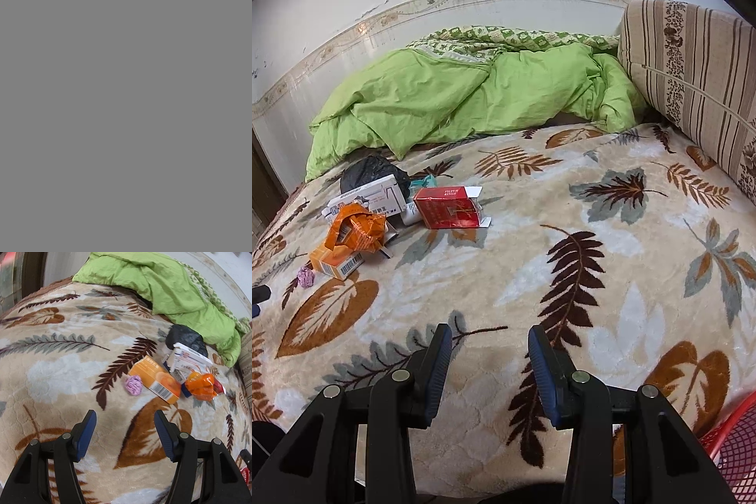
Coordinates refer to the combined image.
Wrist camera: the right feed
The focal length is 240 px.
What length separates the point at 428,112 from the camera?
495 millimetres

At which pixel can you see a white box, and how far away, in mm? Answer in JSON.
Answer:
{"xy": [373, 198], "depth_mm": 270}

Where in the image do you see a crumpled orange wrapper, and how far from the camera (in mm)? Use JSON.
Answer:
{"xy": [358, 229], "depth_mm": 218}

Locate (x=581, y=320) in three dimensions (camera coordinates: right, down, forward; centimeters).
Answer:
(6.3, 5.5, 18.0)

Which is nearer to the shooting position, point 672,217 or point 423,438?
point 423,438

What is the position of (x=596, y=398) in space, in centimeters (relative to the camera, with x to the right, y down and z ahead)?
(3.1, 4.7, 6.3)

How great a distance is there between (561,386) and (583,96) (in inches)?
27.63

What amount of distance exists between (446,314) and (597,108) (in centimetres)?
65.6

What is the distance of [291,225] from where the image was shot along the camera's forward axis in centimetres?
42.2

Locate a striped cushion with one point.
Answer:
[726, 85]

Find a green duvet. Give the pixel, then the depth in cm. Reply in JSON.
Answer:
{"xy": [462, 90], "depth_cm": 50.0}

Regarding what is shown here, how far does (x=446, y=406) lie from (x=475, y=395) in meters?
0.025

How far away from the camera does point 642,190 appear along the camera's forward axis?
0.304 meters

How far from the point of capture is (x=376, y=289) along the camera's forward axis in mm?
241

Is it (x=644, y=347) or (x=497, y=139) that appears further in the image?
(x=497, y=139)

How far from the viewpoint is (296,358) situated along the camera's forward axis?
0.568 ft

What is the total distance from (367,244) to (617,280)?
0.256 m

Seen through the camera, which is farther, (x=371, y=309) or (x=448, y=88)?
(x=448, y=88)

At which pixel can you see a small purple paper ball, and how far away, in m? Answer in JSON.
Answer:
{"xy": [306, 277], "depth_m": 0.252}

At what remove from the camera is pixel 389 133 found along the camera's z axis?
496mm

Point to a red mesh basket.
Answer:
(752,434)

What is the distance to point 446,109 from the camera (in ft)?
1.660

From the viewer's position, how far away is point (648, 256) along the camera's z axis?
0.216 meters
